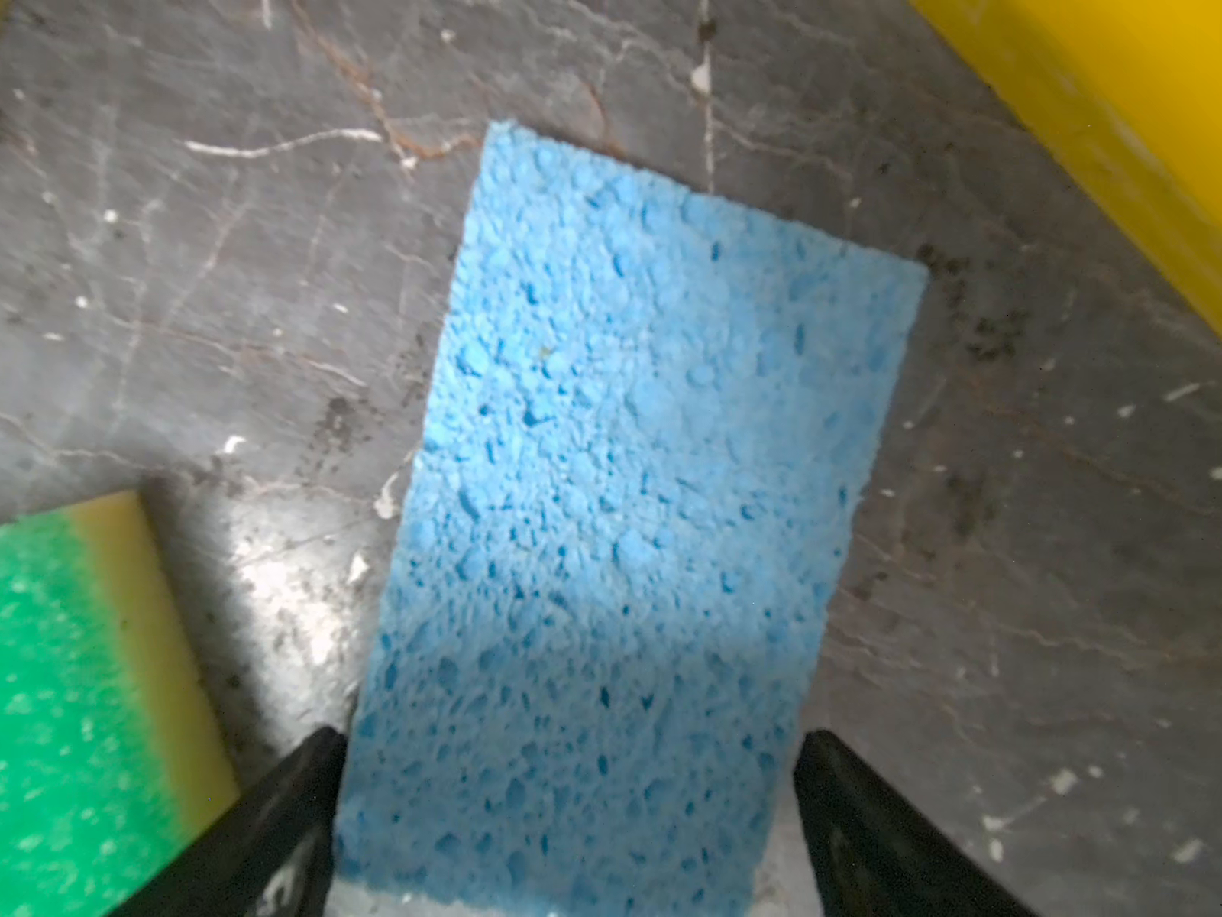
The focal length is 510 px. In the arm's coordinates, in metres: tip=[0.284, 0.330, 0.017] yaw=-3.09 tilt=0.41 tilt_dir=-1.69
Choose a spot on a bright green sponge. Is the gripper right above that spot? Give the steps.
Bright green sponge: pixel (52, 762)
Spot straight below the gripper: (567, 726)
Gap right in the picture: about -0.078 m
Gap up in the picture: about 0.010 m (as if seen from straight overhead; perspective puts the point's pixel below the landing spot)
Picture right, in the arm's axes = (cos(yaw), sin(yaw)) = (cos(-3.09), sin(-3.09)) = (-0.999, -0.052)
Picture up, in the arm's axes = (-sin(yaw), cos(yaw)) = (0.052, -0.999)
Move = gap right * picture right + gap up * picture up = -0.078 * (-0.999, -0.052) + 0.010 * (0.052, -0.999) = (0.078, -0.006) m
Target = tip + move = (0.284, 0.330) + (0.078, -0.006) = (0.362, 0.324) m
Distance to move = sqrt(0.078^2 + (-0.006)^2) = 0.078 m
Lined up (within 0.02 m)? 0.078 >= 0.02, so no
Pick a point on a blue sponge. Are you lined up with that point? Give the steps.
Blue sponge: pixel (673, 341)
Spot straight below the gripper: (567, 726)
Gap right in the picture: about 0.016 m
Gap up in the picture: about 0.068 m
Picture right, in the arm's axes = (cos(yaw), sin(yaw)) = (cos(-3.09), sin(-3.09)) = (-0.999, -0.052)
Picture up, in the arm's axes = (-sin(yaw), cos(yaw)) = (0.052, -0.999)
Move = gap right * picture right + gap up * picture up = 0.016 * (-0.999, -0.052) + 0.068 * (0.052, -0.999) = (-0.012, -0.069) m
Target = tip + move = (0.284, 0.330) + (-0.012, -0.069) = (0.272, 0.261) m
Distance to move = sqrt((-0.012)^2 + (-0.069)^2) = 0.070 m
Lined up (within 0.02 m)? 0.070 >= 0.02, so no
